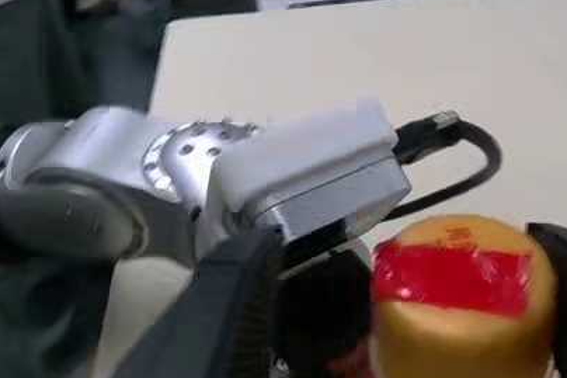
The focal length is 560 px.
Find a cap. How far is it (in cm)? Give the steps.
Pixel: (463, 284)
Edge pixels: (374, 318), (553, 318)
Size in the image = 553 − 374 = 179 px
True size ≈ 2.8 cm
Distance = focal length × true size ÷ size in the image = 560 × 2.8 ÷ 179 = 8.8 cm
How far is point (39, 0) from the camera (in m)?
0.934
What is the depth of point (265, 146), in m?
0.139
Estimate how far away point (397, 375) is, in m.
0.089
